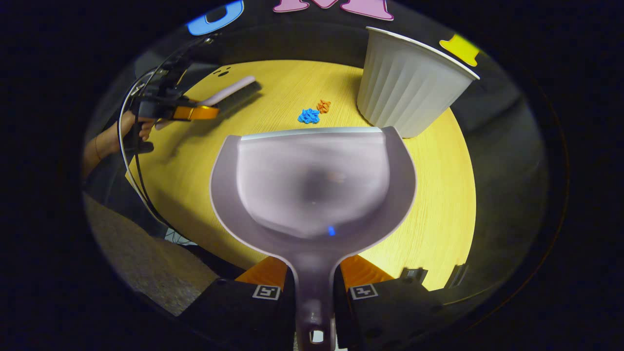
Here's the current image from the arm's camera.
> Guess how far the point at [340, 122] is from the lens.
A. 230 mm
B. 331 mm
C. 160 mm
B
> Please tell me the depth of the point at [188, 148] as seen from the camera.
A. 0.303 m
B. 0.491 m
A
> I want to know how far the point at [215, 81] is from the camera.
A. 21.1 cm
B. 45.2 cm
B
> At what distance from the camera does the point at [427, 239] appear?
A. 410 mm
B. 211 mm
B
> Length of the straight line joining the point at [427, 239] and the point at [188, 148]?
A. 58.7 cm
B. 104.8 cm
A
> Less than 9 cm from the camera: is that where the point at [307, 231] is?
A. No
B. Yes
A
